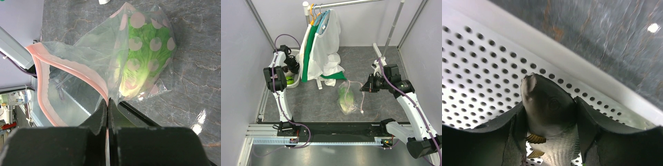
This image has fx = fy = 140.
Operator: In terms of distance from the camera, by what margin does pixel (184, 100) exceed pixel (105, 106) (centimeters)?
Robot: I'd say 19.2 cm.
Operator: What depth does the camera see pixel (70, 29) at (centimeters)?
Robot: The depth is 53.9 cm.
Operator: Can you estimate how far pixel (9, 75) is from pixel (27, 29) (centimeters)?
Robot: roughly 27.3 cm
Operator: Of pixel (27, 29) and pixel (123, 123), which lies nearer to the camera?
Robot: Pixel (123, 123), by the look of it.
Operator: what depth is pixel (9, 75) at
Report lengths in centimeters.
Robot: Pixel (9, 75) sits about 74.9 cm away.
